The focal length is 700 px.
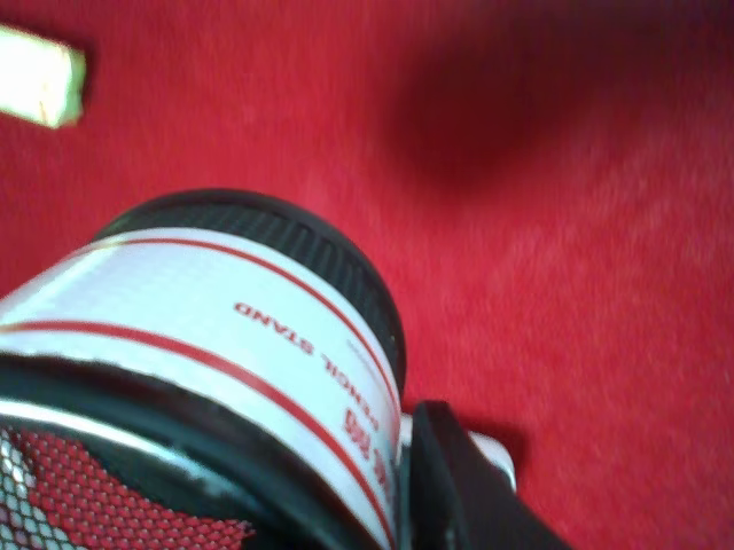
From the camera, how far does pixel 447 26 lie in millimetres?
282

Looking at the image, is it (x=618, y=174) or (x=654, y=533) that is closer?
(x=618, y=174)

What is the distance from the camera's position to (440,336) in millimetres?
318

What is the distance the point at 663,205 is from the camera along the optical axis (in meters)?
0.296

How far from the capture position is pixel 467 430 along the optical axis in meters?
0.327

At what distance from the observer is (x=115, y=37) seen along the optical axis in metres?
0.291

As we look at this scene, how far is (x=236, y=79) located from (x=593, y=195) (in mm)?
158

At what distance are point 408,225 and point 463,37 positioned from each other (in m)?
0.080

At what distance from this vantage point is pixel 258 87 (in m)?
0.293

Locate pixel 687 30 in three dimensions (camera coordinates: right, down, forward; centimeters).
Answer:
(12.7, -9.5, 27.7)

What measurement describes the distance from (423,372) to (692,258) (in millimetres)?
126

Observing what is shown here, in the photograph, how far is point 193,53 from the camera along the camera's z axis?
29.1 centimetres

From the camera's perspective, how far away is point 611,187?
11.65 inches

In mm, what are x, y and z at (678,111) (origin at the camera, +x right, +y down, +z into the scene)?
(127, -65, 286)

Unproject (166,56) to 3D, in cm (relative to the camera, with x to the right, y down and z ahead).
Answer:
(-8.2, -9.0, 29.3)

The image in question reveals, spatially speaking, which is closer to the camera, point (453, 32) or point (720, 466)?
point (453, 32)

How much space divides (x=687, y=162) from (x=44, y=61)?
10.36 inches

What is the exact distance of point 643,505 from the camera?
334 millimetres

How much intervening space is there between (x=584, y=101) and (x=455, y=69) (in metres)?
0.054

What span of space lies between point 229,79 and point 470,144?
10.5 centimetres

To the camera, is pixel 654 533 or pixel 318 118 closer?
pixel 318 118
